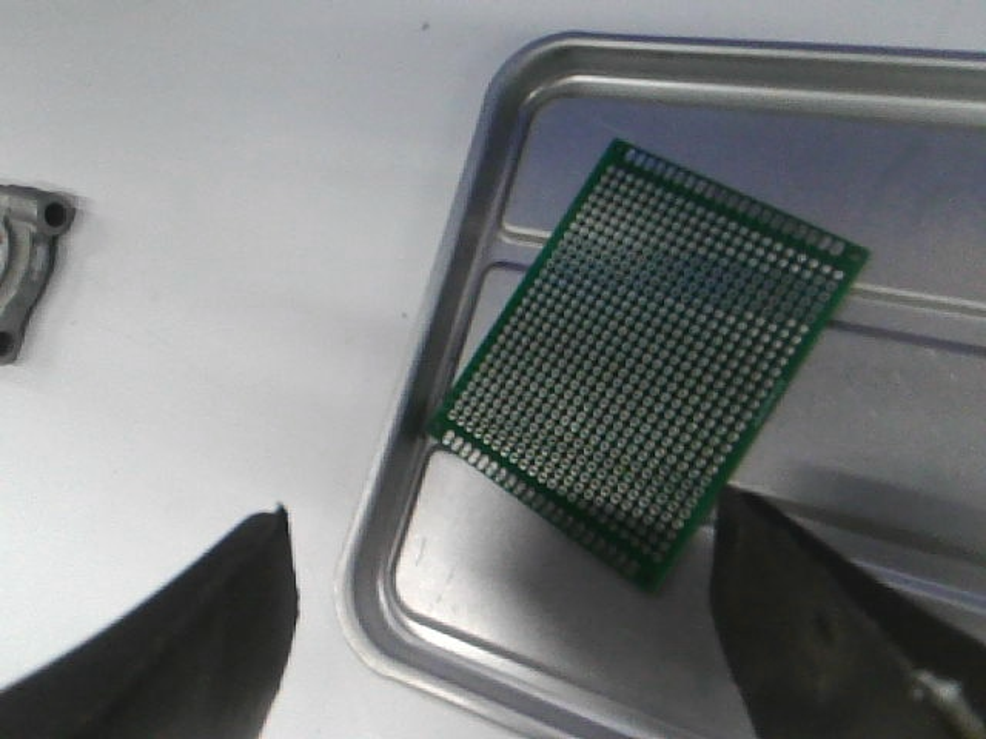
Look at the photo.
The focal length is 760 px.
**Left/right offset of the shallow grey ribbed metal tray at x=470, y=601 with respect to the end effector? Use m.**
left: 0.007 m

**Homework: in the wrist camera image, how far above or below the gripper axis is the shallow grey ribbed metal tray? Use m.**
down: 0.037 m

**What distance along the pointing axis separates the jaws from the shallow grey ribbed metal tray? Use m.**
0.037 m

